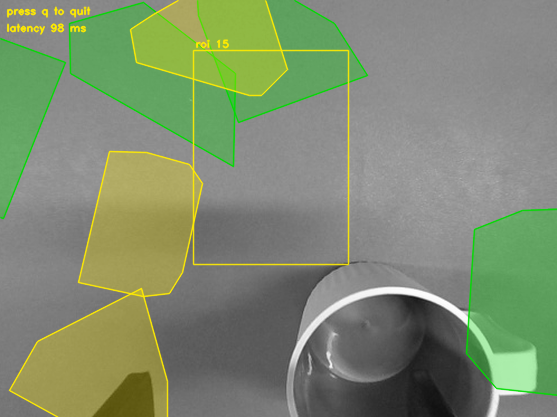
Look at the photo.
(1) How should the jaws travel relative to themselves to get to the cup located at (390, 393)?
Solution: right 5.6 cm; down 4.2 cm; forward 6.7 cm
